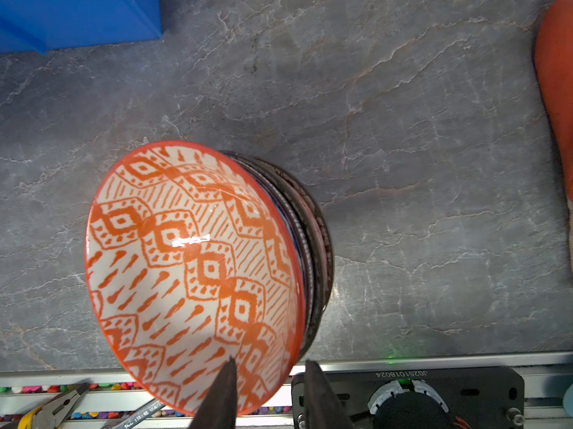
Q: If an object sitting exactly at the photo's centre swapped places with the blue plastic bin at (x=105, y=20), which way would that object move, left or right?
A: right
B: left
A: B
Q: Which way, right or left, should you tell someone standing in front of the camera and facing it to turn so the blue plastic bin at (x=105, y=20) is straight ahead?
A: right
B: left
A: A
